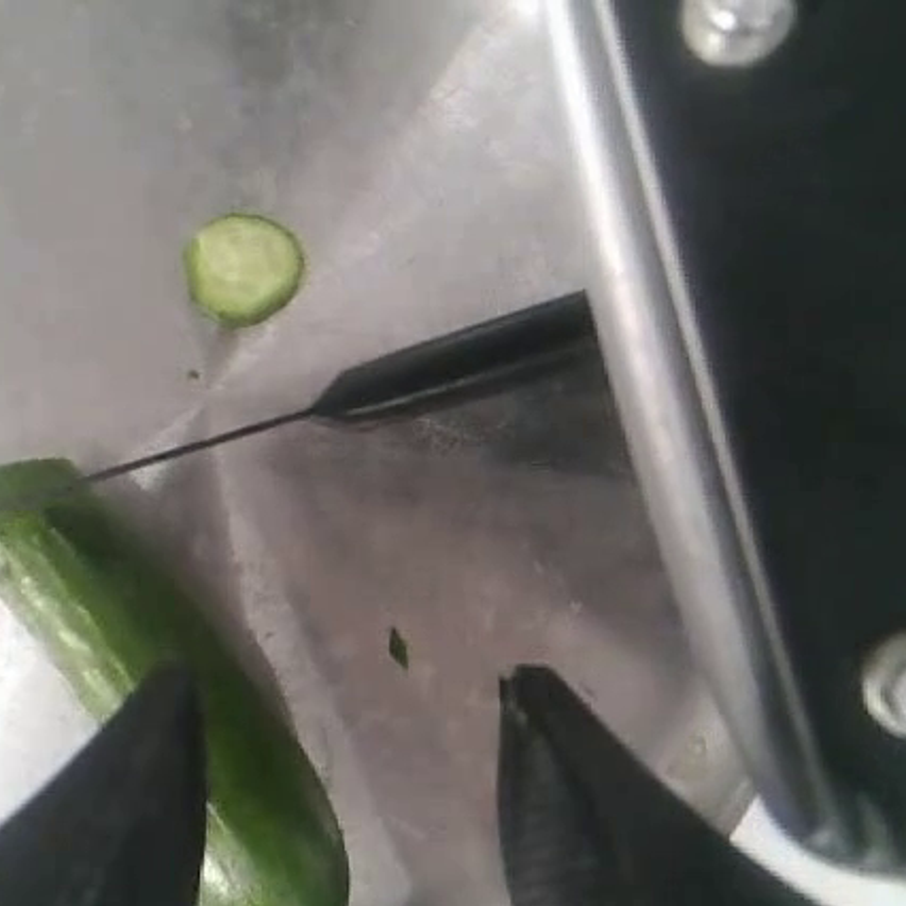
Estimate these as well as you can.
Compared with the jaws, the knife at <456, 366> is off to the right.
The forward distance from the fingertips along the gripper's axis to the vegetable at <171, 622> is 6 centimetres.
The gripper's remaining advance to be level with the knife at <456, 366> is 10 centimetres.
